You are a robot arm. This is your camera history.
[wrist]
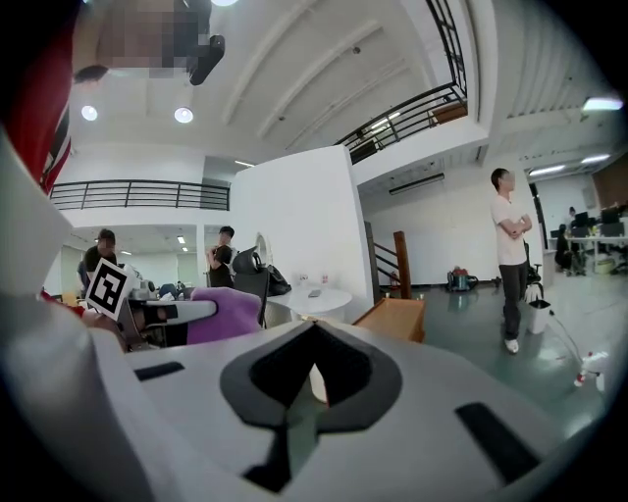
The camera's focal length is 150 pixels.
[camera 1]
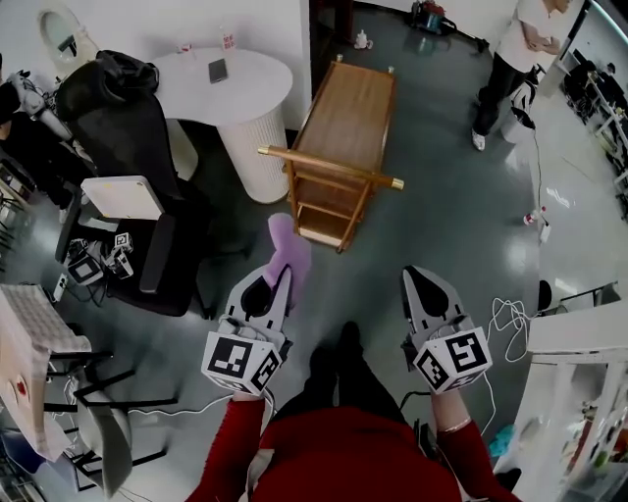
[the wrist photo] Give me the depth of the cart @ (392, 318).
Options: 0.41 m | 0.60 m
0.60 m
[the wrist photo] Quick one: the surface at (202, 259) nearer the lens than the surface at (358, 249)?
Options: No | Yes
No
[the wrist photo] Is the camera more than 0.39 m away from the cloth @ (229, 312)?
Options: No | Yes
No
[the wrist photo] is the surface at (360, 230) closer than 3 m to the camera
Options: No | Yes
Yes
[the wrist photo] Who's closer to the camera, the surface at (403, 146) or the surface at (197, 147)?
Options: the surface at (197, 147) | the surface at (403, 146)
the surface at (403, 146)
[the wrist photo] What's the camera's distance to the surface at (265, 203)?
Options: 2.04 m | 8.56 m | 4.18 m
2.04 m
